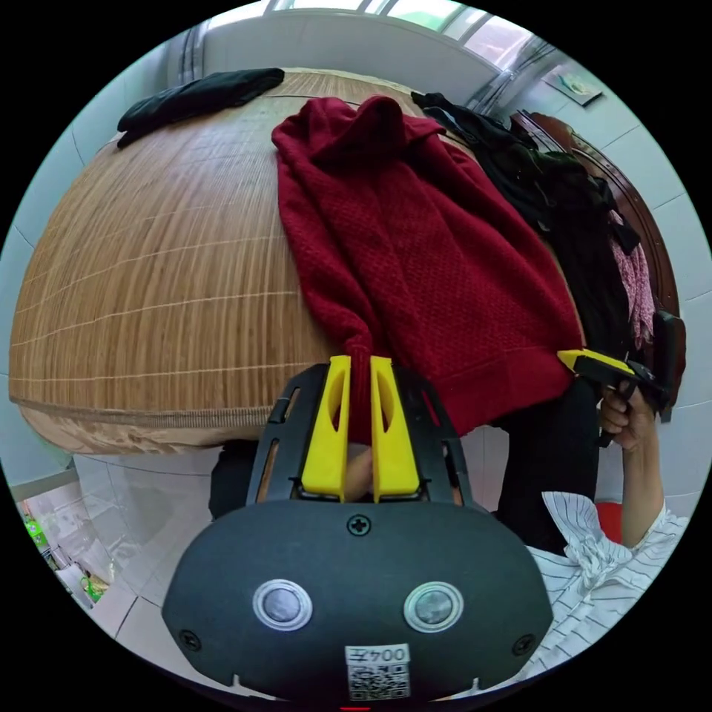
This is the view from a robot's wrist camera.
Prompt: So how far is the surface at (357,509) from the surface at (307,279)? (Unit: cm) Roughly is fine.
Response: About 17 centimetres

Prompt: Tell me the distance from the viewpoint to the surface at (354,250). (Unit: cm) Roughly is fine.
Response: About 17 centimetres

Prompt: the depth at the surface at (255,374)? (Unit: cm) Roughly is fine.
Response: About 15 centimetres

Prompt: Depth estimate for the surface at (241,345), please. (Unit: cm) Roughly is fine.
Response: About 16 centimetres

Prompt: Taking depth into account, what's the distance between the surface at (428,422) and the surface at (354,250)? (Unit: cm) Roughly is fine.
Response: About 16 centimetres

Prompt: Looking from the camera, how much further away is the surface at (428,422) than the surface at (357,509)? (Unit: cm) Roughly is fine.
Response: About 3 centimetres

Prompt: What is the distance between the surface at (241,345) and the surface at (262,411), measured point to point? (Unit: cm) Roughly is fine.
Response: About 6 centimetres

